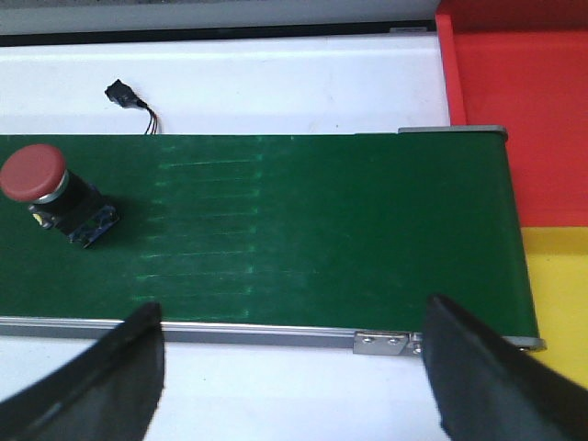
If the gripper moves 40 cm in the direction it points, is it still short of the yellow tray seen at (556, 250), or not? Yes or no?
no
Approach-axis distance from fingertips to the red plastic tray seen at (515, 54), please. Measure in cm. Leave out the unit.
37.8
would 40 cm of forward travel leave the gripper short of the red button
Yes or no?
no
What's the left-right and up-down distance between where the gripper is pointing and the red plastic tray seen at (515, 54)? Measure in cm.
21.5 right; 5.6 up
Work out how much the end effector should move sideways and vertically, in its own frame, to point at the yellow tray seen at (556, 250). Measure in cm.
20.2 right; 8.4 down
